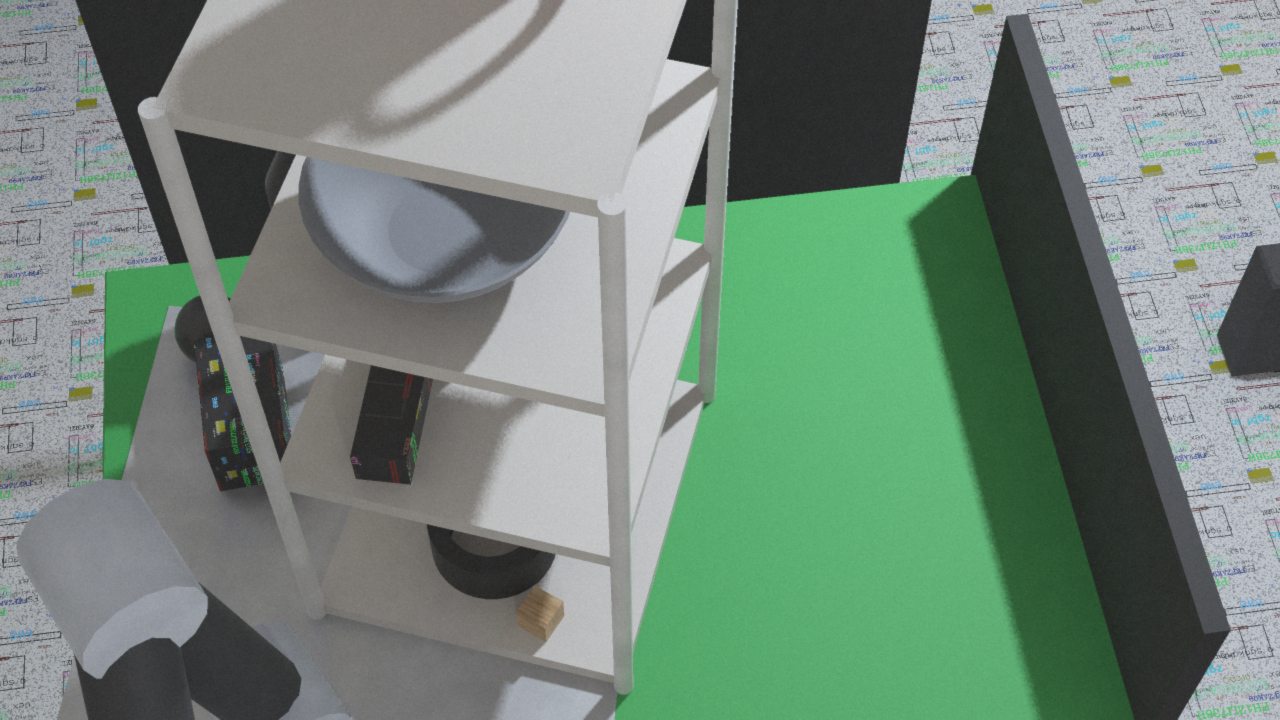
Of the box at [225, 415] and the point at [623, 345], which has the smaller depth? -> the point at [623, 345]
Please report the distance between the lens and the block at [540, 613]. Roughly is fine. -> around 161 cm
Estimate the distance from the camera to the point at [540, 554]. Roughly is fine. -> around 162 cm
